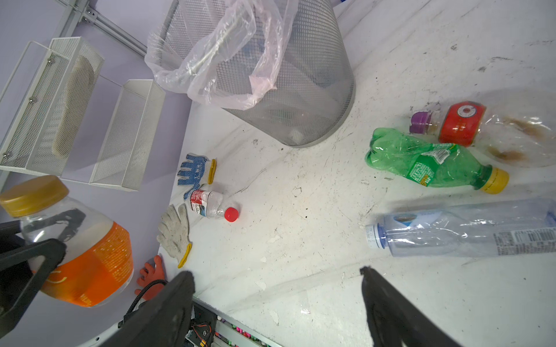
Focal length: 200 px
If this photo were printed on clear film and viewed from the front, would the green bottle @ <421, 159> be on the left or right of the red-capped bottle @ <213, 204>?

right

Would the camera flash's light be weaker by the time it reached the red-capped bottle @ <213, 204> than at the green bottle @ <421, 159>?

yes

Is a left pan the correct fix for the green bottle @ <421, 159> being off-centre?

no

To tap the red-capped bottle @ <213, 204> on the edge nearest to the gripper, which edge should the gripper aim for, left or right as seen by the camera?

right

